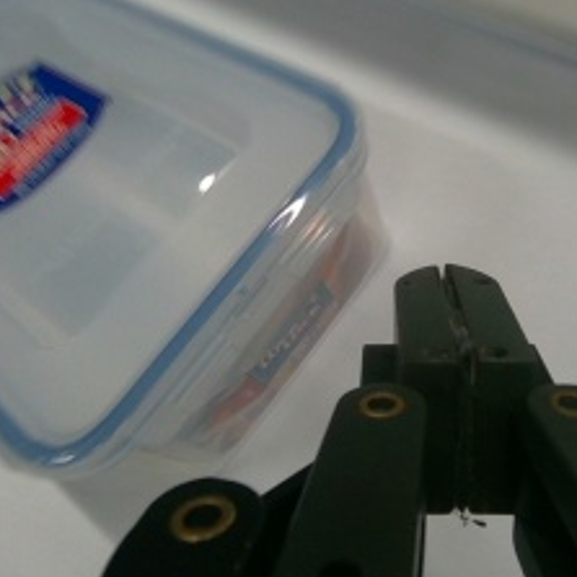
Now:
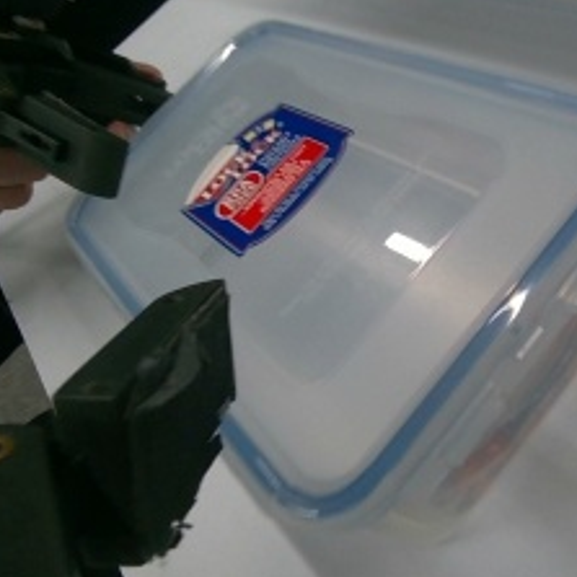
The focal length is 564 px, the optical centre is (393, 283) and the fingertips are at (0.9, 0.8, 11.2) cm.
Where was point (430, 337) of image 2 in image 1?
[169, 299]
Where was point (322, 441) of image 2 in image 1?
[69, 397]
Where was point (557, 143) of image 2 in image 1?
[294, 123]
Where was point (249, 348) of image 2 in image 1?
[2, 312]
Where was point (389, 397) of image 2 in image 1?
[130, 353]
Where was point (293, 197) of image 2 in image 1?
[48, 164]
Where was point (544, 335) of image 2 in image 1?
[270, 294]
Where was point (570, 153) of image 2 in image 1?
[304, 132]
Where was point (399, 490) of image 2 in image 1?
[136, 432]
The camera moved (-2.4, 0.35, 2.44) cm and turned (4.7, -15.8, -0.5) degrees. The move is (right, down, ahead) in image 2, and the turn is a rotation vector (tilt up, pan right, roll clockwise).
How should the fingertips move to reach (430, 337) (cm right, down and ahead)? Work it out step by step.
Same point in image 1: (169, 299)
Lens distortion: small
Without the rotation = (169, 299) rotated by (-4.7, 15.8, 0.5) degrees = (334, 342)
Disparity in x = 334 - 430 = -96 px
Pixels from centre = 334 - 393 = -59 px
Depth = (focal length × move right - pixels from centre × move ahead) / disparity = (564 × (-2.4) - (-59) × 2.44) / (-96) = (-1353.6 - (-143.96)) / (-96) = -1209.64 / (-96) = 12.6 cm
Right of the camera = (x - centre x) × depth / focal length = (430 - 393) × 12.6 / 564 = 0.8 cm
Down from the camera = (y - centre y) × depth / focal length = (337 - 283) × 12.6 / 564 = 1.2 cm
From the fingertips = (right, down, depth) - fingertips = (0.8, 1.2, 12.6) - (0.9, 0.8, 11.2) = (-0.1, 0.4, 1.4) cm
Is that point where the fingertips would close? maybe
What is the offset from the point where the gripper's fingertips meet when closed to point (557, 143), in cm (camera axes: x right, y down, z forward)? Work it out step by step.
Same point in image 1: (294, 123)
Lens distortion: small
Without the rotation = (294, 123) rotated by (-4.7, 15.8, 0.5) degrees = (452, 173)
Disparity in x = 452 - 557 = -105 px
Pixels from centre = 452 - 393 = 59 px
Depth = (focal length × move right - pixels from centre × move ahead) / disparity = (564 × (-2.4) - 59 × 2.44) / (-105) = (-1353.6 - 143.96) / (-105) = -1497.56 / (-105) = 14.3 cm
Right of the camera = (x - centre x) × depth / focal length = (557 - 393) × 14.3 / 564 = 4.2 cm
Down from the camera = (y - centre y) × depth / focal length = (143 - 283) × 14.3 / 564 = -3.5 cm
From the fingertips = (right, down, depth) - fingertips = (4.2, -3.5, 14.3) - (0.9, 0.8, 11.2) = (3.3, -4.3, 3.1) cm
Is that point where the fingertips would close? no
